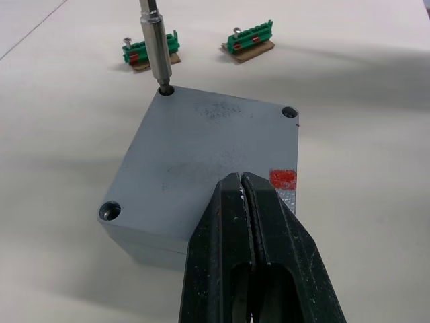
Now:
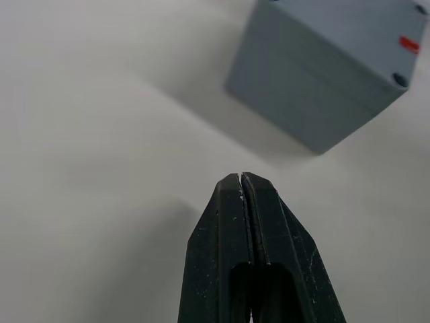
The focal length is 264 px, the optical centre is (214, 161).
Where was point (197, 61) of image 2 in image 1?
[98, 245]
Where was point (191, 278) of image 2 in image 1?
on the gripper
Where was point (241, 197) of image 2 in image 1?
on the gripper
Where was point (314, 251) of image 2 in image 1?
on the gripper
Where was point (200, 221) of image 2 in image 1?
on the gripper
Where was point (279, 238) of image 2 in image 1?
on the gripper
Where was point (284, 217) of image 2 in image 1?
on the gripper
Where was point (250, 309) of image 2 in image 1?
on the gripper
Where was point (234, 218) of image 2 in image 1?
on the gripper
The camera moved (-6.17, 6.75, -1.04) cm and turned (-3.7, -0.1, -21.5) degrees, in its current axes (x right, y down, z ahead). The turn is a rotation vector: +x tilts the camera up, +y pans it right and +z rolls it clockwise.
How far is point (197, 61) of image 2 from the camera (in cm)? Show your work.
In image 1: (98, 245)
Lens distortion: small
Without the rotation = (98, 245) rotated by (3.7, 0.1, 21.5) degrees = (81, 180)
Parallax in y = 180 - 61 = 119 px
Pixels from centre = 180 - 161 = 19 px
Depth = (focal length * move down - pixels from centre * move ahead) / parallax = (264 * 6.75 - 19 * (-1.04)) / 119 = (1782 - (-19.76)) / 119 = 1801.76 / 119 = 15.1 cm
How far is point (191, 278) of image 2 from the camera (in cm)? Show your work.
In image 1: it moves with the camera, so can't triangulate
Depth by eye ≈ 5.6 cm
